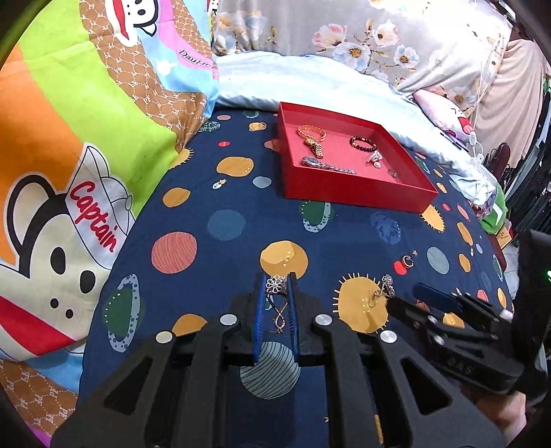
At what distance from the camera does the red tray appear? 254 mm.
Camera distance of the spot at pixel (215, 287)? 174 mm.
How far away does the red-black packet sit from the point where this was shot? I don't see a red-black packet.
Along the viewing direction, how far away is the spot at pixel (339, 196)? 257 mm.
